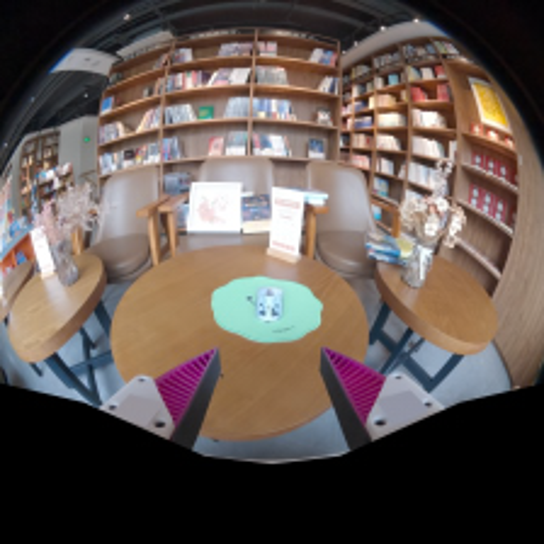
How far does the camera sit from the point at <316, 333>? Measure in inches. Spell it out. sixteen inches
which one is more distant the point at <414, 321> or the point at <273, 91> the point at <273, 91>
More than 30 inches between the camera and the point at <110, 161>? yes
